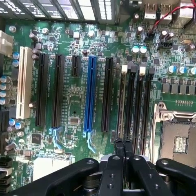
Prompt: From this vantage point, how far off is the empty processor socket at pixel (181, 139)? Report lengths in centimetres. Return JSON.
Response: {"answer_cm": 19}

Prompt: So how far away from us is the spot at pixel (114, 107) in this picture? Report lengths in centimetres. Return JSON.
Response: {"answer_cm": 20}

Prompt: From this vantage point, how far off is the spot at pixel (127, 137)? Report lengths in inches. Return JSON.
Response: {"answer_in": 8}

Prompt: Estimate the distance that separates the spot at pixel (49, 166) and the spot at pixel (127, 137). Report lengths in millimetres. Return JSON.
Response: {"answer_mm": 103}

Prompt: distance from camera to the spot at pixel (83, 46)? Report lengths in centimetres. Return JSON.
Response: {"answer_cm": 20}

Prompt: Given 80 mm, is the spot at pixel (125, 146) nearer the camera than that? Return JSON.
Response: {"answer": false}

